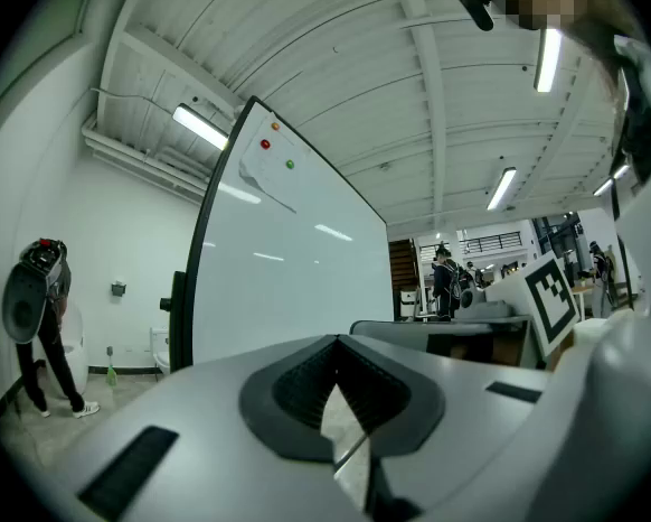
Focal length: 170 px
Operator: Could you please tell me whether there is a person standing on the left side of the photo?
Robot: Yes, a person is standing on the left side.
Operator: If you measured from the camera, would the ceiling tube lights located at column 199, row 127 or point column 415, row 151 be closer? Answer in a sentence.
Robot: The ceiling tube lights located at column 199, row 127 are nearer the lens.
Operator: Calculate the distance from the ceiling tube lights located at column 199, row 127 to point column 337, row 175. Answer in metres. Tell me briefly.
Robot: approx 1.57 metres
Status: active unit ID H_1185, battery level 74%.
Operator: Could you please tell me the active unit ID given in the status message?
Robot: The unit ID is H_1185.
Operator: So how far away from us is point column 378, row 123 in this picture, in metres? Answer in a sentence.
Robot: The camera is 1.51 metres from point column 378, row 123.
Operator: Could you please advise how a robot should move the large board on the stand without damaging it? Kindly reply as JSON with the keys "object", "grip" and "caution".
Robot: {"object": "whiteboard", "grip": "hold the dark frame at the edge rather than the writing surface", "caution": "move it slowly and keep it steady so it does not tip or lose the items attached to it"}
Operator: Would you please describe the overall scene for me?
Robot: This is a wide-angle view of an indoor workspace with white walls and a pale, beamed ceiling fitted with bright lights. A large whiteboard stands in the middle, with a grey surface and the gripper in the foreground. A few people are visible on the left and in the background on the right, and a black-and-white square marker is on the right.
